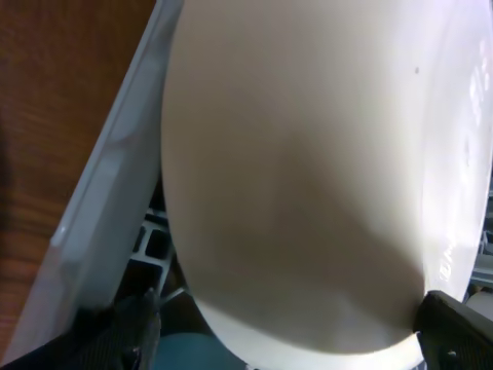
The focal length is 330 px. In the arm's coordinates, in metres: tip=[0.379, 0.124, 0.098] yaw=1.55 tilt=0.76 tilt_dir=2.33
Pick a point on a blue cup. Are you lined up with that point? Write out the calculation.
Blue cup: at (185, 348)
Spot straight below the gripper: (288, 306)
Offset right in the image ~ -0.002 m
Offset up in the image ~ -0.041 m
Image right, in the arm's axes = (cos(yaw), sin(yaw)) = (cos(1.55), sin(1.55)) = (0.021, 1.000)
Image up, in the arm's axes = (-sin(yaw), cos(yaw)) = (-1.000, 0.021)
Move = offset right * image right + offset up * image up = -0.002 * (0.021, 1.000) + (-0.041) * (-1.000, 0.021) = (0.041, -0.003) m
Target = tip + move = (0.379, 0.124) + (0.041, -0.003) = (0.420, 0.121) m
Length of the move = sqrt(0.041**2 + (-0.003)**2) = 0.041 m
Lined up (within 0.02 m)? 0.041 >= 0.02, so no
